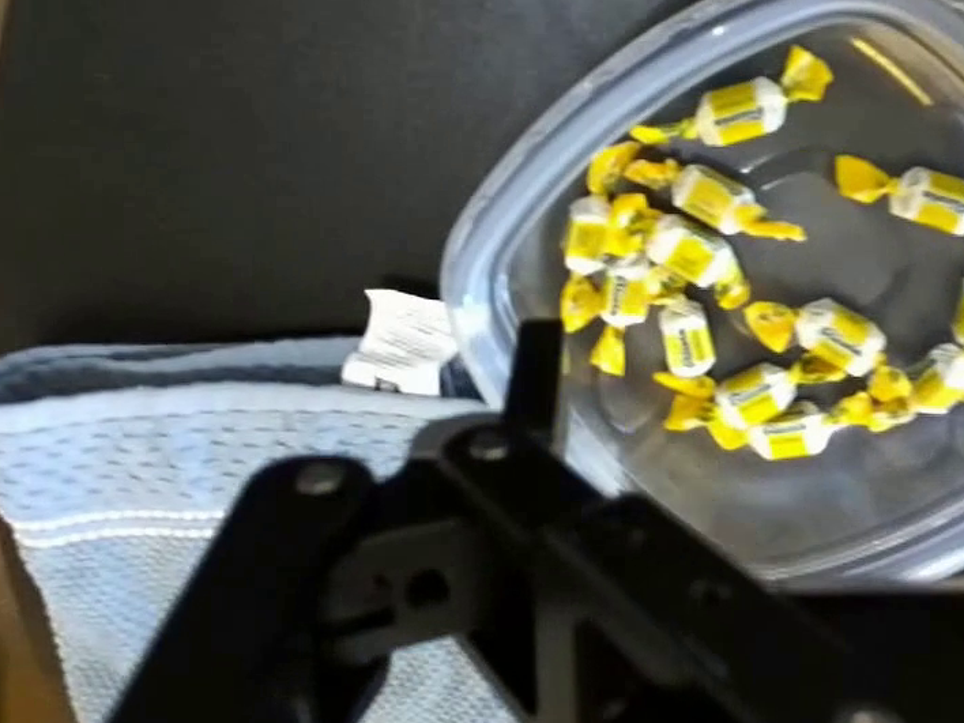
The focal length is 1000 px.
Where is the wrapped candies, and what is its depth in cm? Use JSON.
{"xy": [838, 334], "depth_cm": 30.8}
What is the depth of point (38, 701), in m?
1.564
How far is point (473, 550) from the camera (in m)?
0.113
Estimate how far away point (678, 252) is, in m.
0.301
